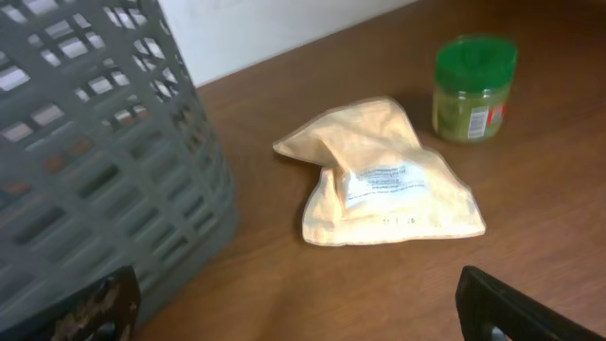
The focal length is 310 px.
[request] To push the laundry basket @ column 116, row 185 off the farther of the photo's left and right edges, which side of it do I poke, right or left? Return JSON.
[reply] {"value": "left"}
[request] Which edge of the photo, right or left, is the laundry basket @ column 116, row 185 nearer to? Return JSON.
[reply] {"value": "left"}
